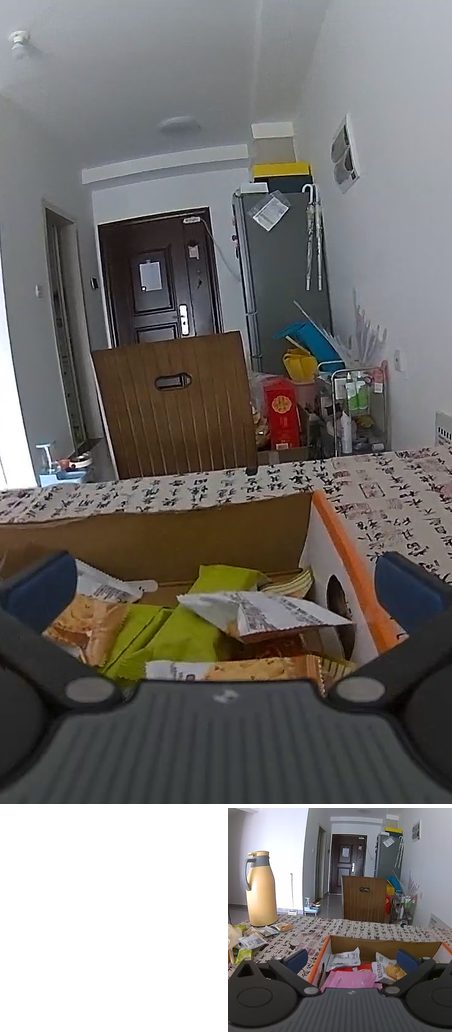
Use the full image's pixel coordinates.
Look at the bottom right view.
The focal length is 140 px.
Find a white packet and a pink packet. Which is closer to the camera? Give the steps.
White packet: at (344, 958), depth ≈ 31.3 cm
Pink packet: at (349, 979), depth ≈ 21.9 cm
Compare the depths: 21.9 < 31.3
Closer to the camera: pink packet
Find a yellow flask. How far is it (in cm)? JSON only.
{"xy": [261, 890], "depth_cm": 45.4}
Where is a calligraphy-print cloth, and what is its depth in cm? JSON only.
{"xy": [373, 930], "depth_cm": 55.6}
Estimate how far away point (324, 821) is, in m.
3.145
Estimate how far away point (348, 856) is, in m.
4.348
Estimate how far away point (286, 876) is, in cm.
248.5
